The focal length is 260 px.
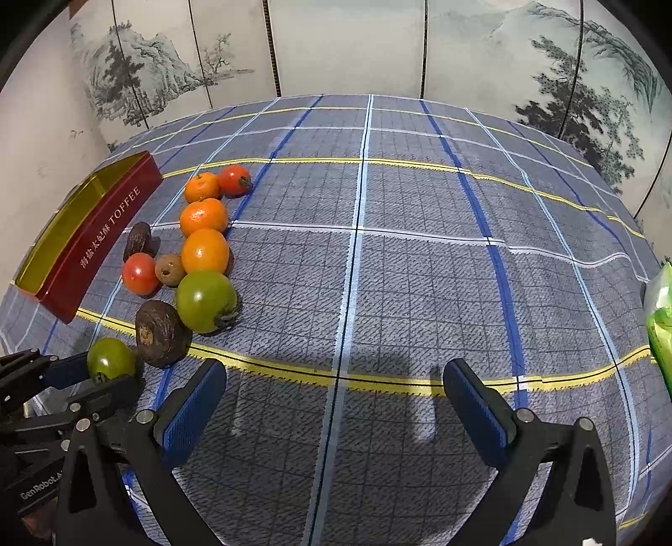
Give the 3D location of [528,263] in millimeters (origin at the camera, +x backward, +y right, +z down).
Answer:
(-161, 153, -17)

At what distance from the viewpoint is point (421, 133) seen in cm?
30.2

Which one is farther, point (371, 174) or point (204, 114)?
point (204, 114)

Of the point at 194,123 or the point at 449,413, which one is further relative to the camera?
the point at 194,123

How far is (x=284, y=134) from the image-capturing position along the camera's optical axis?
1.029 ft

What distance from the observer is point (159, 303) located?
130 mm

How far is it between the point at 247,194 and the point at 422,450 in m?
0.25

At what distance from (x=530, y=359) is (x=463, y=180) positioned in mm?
189

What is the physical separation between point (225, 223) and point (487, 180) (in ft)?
0.87

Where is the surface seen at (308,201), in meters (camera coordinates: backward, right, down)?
(-0.215, -0.022, -0.072)

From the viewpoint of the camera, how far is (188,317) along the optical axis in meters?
0.13

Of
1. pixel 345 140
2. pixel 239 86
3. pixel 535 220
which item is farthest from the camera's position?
pixel 239 86

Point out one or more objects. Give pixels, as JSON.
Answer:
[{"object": "painted folding screen", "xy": [336, 47]}]

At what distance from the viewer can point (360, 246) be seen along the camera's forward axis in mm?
179

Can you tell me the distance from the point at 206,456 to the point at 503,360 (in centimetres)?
17.4

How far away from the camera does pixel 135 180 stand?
229mm

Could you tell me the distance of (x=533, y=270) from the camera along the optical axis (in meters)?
0.16

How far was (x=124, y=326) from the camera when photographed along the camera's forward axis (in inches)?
5.95
